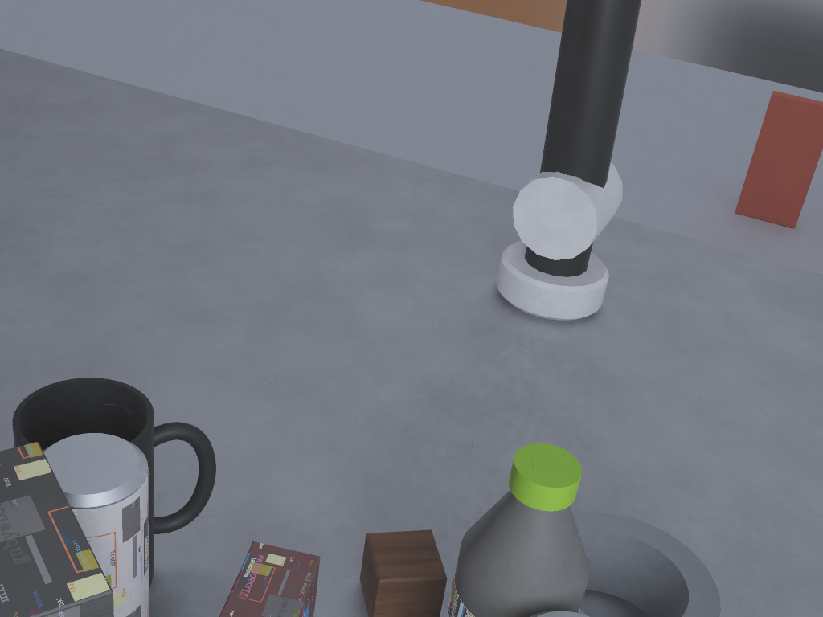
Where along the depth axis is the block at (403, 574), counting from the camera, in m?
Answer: about 0.582 m
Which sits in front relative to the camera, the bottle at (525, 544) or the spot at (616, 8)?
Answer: the bottle at (525, 544)
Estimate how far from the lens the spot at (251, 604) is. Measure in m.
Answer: about 0.542 m
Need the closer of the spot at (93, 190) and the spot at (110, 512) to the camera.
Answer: the spot at (110, 512)
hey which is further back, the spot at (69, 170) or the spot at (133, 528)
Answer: the spot at (69, 170)
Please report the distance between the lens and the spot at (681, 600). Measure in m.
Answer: about 0.596 m
